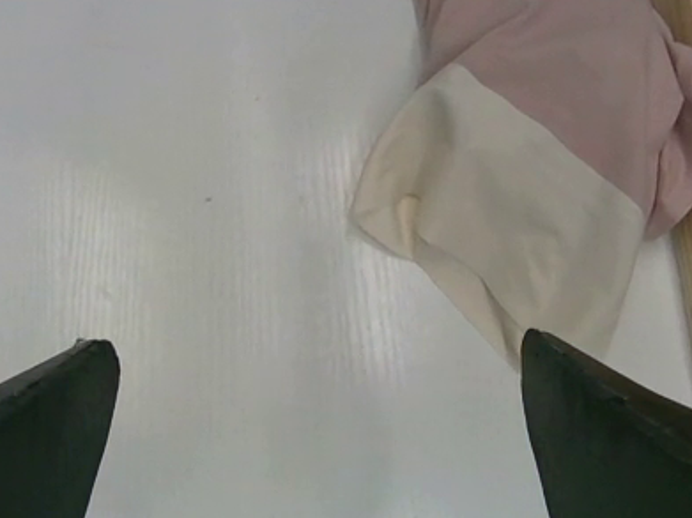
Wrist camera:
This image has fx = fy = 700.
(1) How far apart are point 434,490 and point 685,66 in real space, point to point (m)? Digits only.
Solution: 0.223
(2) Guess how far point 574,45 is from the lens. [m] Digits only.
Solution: 0.307
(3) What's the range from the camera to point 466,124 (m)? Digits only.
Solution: 0.304
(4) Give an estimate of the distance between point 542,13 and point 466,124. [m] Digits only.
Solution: 0.066
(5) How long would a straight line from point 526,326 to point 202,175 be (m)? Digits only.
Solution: 0.172
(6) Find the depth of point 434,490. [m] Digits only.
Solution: 0.310
